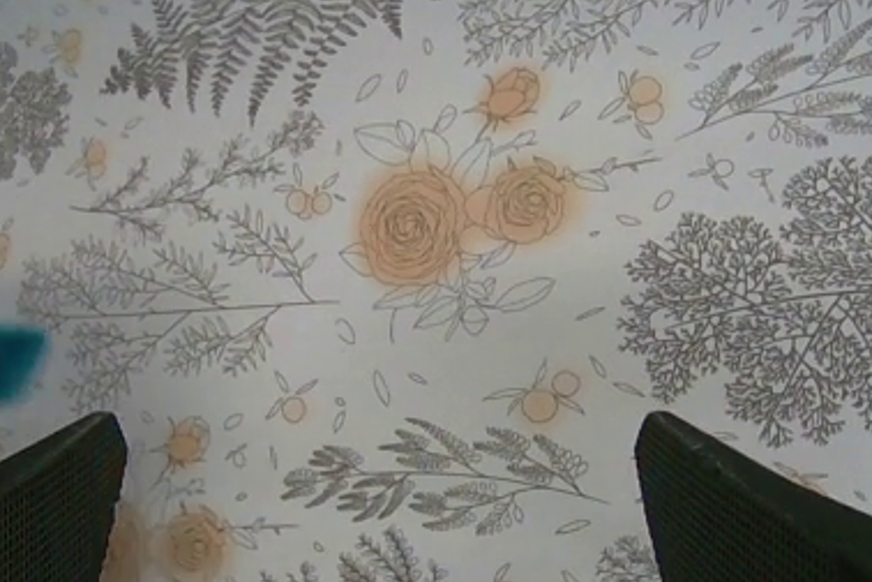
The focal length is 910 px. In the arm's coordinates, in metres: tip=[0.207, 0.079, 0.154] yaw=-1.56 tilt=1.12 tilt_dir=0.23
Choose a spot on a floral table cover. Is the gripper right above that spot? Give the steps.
Floral table cover: pixel (418, 118)
Where the gripper would land: (580, 465)
Error right in the image ≈ -0.054 m
Error up in the image ≈ 0.123 m
Image right, in the arm's axes = (cos(yaw), sin(yaw)) = (cos(-1.56), sin(-1.56)) = (0.011, -1.000)
Image up, in the arm's axes = (-sin(yaw), cos(yaw)) = (1.000, 0.011)
Move = error right × image right + error up × image up = -0.054 × (0.011, -1.000) + 0.123 × (1.000, 0.011) = (0.122, 0.055) m
Target = tip + move = (0.207, 0.079) + (0.122, 0.055) = (0.329, 0.134) m
Length of the move = √(0.122² + 0.055²) = 0.134 m
Lined up (within 0.02 m)? 0.134 ≥ 0.02, so no
